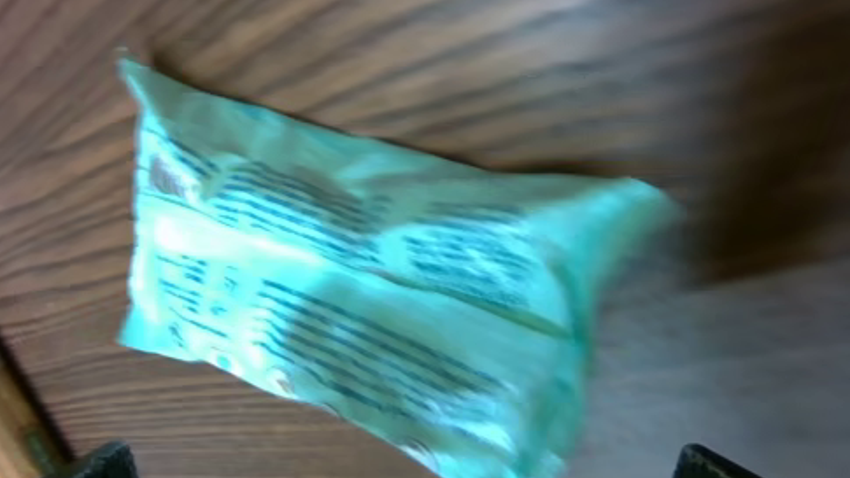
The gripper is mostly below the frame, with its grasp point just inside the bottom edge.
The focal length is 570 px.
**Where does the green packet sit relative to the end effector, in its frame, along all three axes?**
left 6 mm, up 20 mm and forward 36 mm

